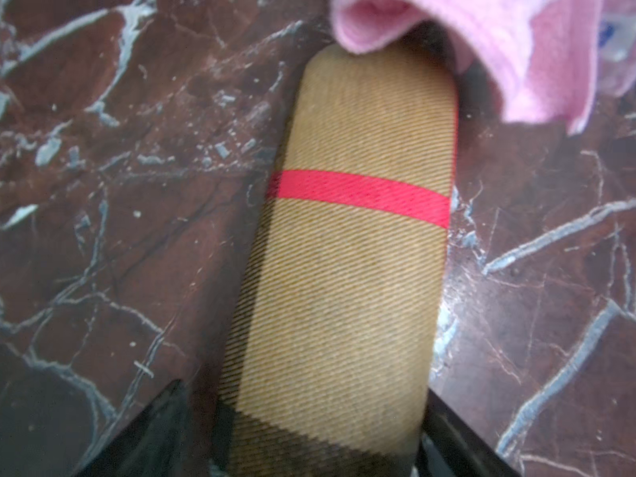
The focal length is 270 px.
Operator: What distance is there between the case at pixel x=359, y=268 and the spot at x=142, y=396? In centimeters, please. Digits only.
Robot: 9.6
Operator: please estimate depth for the case at pixel x=359, y=268
In centimeters, please. Digits only.
Robot: 8.2
Operator: Please tell me the depth of the spot at x=469, y=132 as seen from the camera. In centimeters, please. Digits only.
Robot: 13.5
